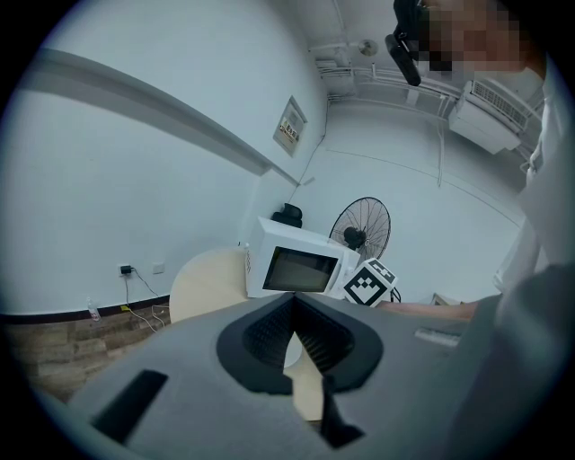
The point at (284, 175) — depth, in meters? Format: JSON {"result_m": 1.598}
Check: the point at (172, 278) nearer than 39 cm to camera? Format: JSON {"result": false}
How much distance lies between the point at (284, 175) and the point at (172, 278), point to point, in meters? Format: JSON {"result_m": 1.579}
